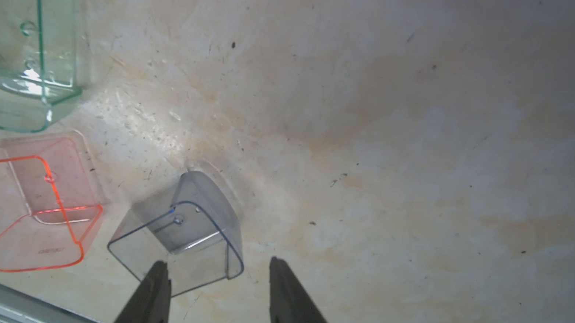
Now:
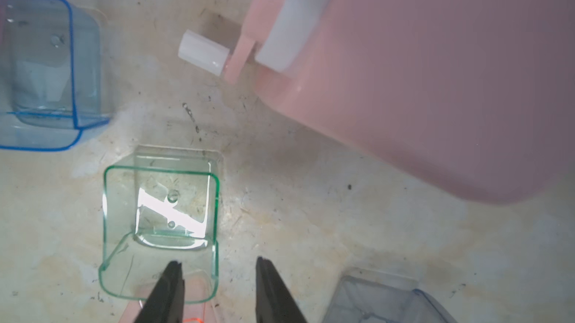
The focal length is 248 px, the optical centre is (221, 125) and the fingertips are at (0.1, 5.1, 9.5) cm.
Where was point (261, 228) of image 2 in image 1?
[135, 85]
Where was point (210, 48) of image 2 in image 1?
out of view
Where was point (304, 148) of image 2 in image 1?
out of view
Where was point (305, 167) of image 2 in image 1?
[183, 13]
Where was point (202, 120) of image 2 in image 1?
out of view
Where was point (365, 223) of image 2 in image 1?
[249, 92]
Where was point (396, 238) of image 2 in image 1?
[281, 115]
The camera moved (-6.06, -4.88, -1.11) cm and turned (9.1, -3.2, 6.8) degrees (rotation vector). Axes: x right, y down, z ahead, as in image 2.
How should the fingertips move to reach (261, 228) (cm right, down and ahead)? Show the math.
Same point in image 1: (135, 85)
Lens distortion: small
Corrected for the turn = (135, 85) rotated by (-9.1, 3.2, -6.8) degrees = (149, 134)
Shift in x = 149 - 261 = -112 px
Pixels from centre = 149 - 221 = -72 px
Depth = (focal length × move right - pixels from centre × move ahead) / shift = (248 × (-6.06) - (-72) × (-1.11)) / (-112) = (-1502.88 - 79.92) / (-112) = -1582.8 / (-112) = 14.1 cm
Right of the camera ≈ 2.3 cm
Down from the camera ≈ 5.5 cm
From the fingertips = (right, down, depth) - fingertips = (2.3, 5.5, 14.1) - (0.1, 5.1, 9.5) = (2.2, 0.4, 4.6) cm
Between the fingers? no
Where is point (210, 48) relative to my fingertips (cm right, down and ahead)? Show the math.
Same point in image 1: out of view, so can't triangulate
Depth ≈ 11.2 cm
Right of the camera ≈ -0.5 cm
Down from the camera ≈ -3.2 cm
From the fingertips = (right, down, depth) - fingertips = (-0.5, -3.2, 11.2) - (0.1, 5.1, 9.5) = (-0.6, -8.3, 1.7) cm
Between the fingers? no
